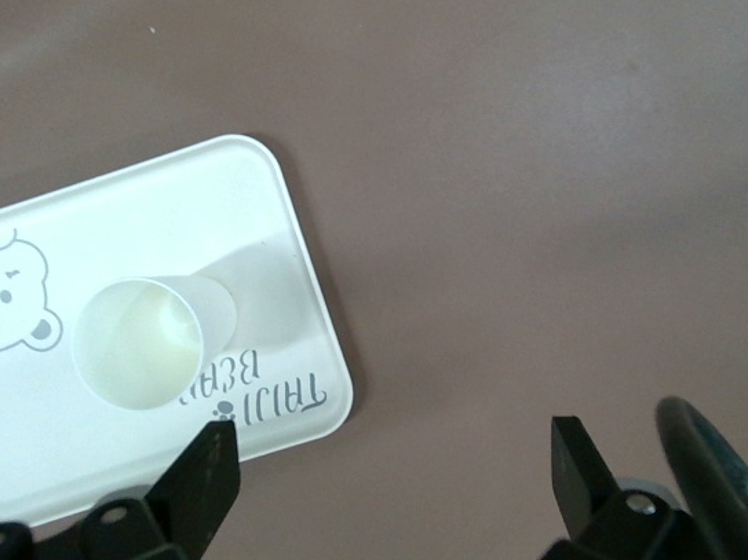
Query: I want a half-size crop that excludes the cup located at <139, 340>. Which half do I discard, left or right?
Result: left
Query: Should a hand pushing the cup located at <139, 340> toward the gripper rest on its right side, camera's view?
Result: no
